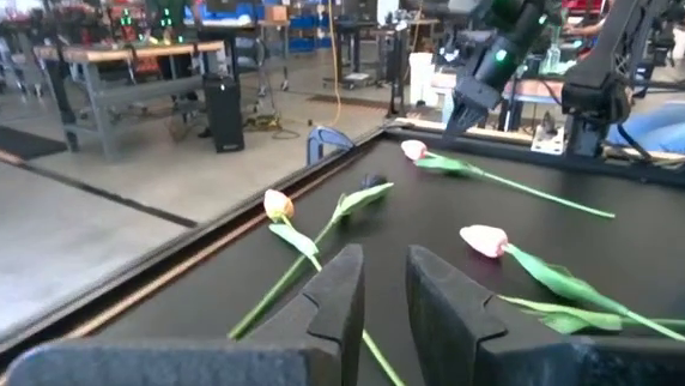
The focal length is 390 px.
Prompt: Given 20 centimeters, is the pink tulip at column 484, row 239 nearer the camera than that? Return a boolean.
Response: False

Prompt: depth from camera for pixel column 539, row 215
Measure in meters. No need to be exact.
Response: 0.49 meters.

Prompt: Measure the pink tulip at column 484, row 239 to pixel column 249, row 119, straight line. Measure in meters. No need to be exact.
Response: 4.17 meters.

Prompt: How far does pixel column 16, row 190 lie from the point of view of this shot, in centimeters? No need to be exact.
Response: 282 centimeters.

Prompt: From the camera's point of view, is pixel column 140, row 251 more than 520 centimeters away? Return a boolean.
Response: False

